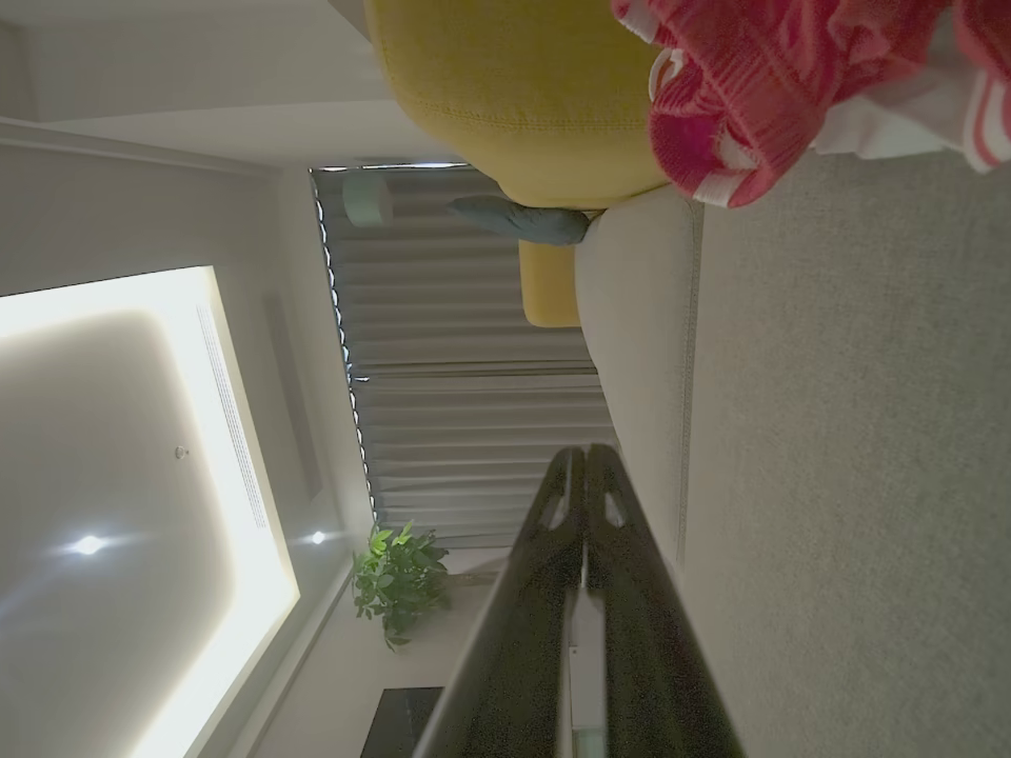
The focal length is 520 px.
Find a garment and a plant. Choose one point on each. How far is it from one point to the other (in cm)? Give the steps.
Garment: pixel (774, 59), depth ≈ 12.7 cm
Plant: pixel (399, 572), depth ≈ 354.4 cm
Offset across the image ≈ 171.6 cm
Depth offset = 354.4 - 12.7 = 341.7 cm
Straight-line distance = √(offset across the image² + depth offset²) = √(171.6² + 341.7²) = 382.4 cm
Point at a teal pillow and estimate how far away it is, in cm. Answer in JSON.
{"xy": [535, 224], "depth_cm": 179.9}
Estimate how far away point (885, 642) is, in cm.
18.3
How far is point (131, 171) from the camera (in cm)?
229.0
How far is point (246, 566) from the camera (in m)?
3.023
